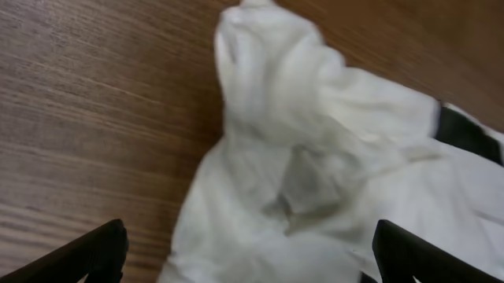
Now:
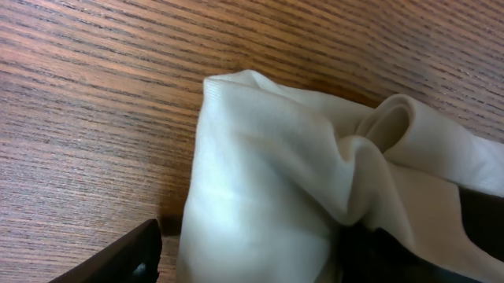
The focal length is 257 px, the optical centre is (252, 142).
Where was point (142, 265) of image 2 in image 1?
on the gripper
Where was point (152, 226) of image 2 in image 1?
on the gripper
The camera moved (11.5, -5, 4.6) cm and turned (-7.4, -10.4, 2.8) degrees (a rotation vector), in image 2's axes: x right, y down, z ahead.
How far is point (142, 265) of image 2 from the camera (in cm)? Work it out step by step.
Same point in image 1: it moves with the camera, so can't triangulate
Estimated depth ≈ 8.1 cm
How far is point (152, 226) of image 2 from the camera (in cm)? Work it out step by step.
Same point in image 1: it moves with the camera, so can't triangulate
Estimated depth ≈ 8.9 cm
